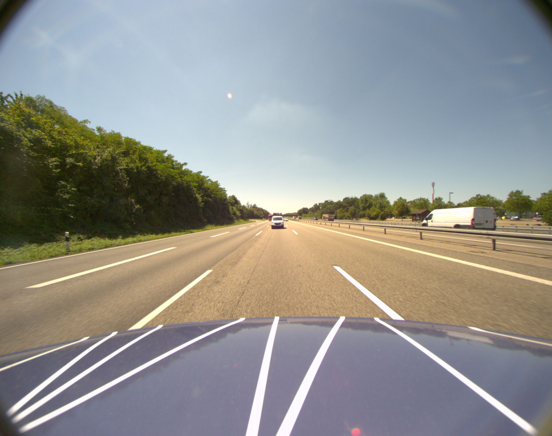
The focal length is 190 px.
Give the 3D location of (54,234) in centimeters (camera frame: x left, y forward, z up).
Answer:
(1408, 1227, -90)

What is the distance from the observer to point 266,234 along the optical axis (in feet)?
64.7

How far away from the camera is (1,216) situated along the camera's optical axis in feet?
34.8

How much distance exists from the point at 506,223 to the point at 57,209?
32.4 metres

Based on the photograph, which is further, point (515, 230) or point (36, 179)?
point (515, 230)

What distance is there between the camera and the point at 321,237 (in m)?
15.2

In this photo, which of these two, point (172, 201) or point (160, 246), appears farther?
point (172, 201)

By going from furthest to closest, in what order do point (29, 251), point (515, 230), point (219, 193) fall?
point (219, 193) → point (515, 230) → point (29, 251)

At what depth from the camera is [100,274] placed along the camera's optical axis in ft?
19.9

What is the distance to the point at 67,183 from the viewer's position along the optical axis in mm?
14691

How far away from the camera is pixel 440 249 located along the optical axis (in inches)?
345

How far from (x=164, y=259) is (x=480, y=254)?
1282cm

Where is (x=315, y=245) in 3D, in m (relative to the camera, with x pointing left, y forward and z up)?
(-2.20, 11.02, -1.45)

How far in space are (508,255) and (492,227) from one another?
1124 cm

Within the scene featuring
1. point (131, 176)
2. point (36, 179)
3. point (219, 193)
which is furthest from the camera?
point (219, 193)

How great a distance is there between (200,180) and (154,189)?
1775 cm

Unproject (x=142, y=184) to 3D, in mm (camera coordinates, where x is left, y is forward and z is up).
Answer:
(14601, 21009, 3850)

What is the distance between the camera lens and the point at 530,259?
22.2ft

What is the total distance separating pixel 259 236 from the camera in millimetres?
17227

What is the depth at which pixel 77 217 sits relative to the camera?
14272mm

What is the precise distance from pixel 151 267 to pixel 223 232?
16.9 metres

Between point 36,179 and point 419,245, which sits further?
point 36,179

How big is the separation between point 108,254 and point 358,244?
13238mm
